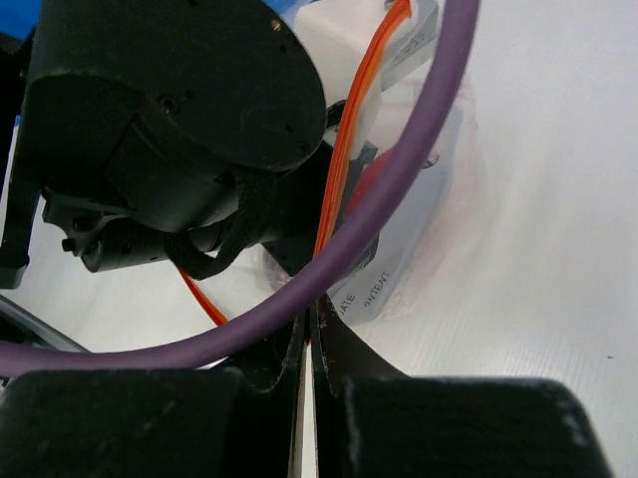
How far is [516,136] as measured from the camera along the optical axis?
34.9 cm

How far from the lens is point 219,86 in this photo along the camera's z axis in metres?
0.098

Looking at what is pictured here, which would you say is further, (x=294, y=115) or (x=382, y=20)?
(x=382, y=20)

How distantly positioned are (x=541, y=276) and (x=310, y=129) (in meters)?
0.282

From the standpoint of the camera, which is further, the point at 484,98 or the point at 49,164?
the point at 484,98

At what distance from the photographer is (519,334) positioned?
1.017 ft

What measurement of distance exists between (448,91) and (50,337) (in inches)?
20.15

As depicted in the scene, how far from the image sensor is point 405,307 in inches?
13.40

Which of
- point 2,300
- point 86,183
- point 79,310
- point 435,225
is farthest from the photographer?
point 2,300

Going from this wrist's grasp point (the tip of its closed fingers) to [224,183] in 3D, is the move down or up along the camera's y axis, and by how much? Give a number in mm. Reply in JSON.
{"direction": "up", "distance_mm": 36}

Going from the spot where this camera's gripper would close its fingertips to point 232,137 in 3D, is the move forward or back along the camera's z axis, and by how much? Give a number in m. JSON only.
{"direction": "back", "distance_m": 0.051}

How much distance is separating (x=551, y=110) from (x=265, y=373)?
0.379 m

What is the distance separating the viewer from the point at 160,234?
0.162 meters

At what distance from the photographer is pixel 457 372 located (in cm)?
31.6

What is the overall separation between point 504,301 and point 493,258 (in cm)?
3.7

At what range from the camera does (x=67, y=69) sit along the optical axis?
0.081 meters

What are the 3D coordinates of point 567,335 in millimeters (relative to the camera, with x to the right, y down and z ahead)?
(194, 72, 301)

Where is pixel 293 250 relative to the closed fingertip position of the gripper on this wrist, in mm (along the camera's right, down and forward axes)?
(-11, -16, 76)

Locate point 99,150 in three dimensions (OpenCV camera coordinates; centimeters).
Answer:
(-6.0, -2.5, 10.6)

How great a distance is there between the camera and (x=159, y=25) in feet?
0.300

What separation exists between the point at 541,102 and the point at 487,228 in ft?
0.424

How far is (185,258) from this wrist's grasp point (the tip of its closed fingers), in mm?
50

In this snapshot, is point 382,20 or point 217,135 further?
point 382,20

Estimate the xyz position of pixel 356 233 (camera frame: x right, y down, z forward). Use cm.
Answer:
(0.8, -0.2, 8.4)

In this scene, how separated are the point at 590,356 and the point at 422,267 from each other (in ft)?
0.465

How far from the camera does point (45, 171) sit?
11.2 cm

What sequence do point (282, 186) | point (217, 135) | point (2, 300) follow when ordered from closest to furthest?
point (217, 135), point (282, 186), point (2, 300)
